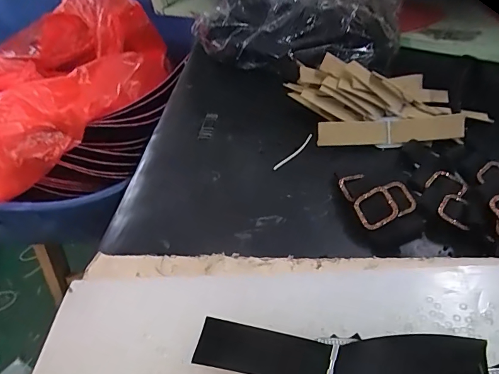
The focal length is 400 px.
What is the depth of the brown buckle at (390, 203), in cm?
30.0
